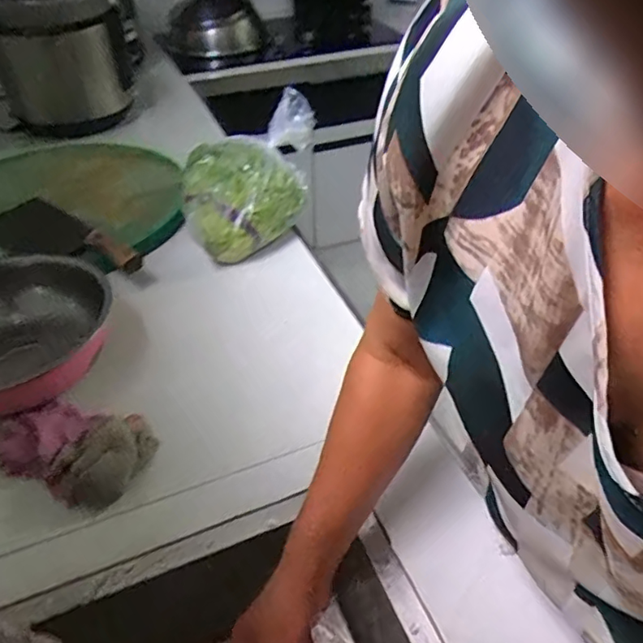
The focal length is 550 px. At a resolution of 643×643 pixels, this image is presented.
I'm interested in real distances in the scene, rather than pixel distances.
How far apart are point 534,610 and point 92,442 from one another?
448 mm

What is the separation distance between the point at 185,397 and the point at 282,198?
1.232 feet

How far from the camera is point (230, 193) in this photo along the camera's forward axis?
80.8 centimetres

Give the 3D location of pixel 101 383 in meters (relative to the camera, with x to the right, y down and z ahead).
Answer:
(-0.257, 0.072, 0.636)

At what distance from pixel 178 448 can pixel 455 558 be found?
0.30 meters

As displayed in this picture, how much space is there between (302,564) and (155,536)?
0.17 meters

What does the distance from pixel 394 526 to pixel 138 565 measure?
0.25 meters

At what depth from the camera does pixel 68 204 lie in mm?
903

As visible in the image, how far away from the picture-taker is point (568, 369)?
23.9cm

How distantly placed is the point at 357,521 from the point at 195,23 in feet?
5.06

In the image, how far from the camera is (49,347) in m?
0.70

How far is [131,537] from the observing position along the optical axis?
20.85 inches

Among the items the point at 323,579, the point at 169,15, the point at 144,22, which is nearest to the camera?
the point at 323,579

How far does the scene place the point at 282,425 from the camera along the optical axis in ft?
2.09

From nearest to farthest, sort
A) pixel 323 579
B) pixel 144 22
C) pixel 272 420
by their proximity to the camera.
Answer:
1. pixel 323 579
2. pixel 272 420
3. pixel 144 22

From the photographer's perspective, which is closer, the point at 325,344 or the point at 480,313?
the point at 480,313

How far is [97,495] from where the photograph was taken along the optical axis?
544 millimetres

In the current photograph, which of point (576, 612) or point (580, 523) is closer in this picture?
point (580, 523)

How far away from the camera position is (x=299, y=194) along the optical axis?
898mm

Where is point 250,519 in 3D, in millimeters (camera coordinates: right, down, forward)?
(-71, 197, 542)

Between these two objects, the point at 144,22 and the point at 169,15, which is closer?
the point at 144,22

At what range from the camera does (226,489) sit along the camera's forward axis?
56.8cm

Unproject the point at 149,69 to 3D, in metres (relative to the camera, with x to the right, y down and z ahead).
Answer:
(-0.451, -0.663, 1.433)
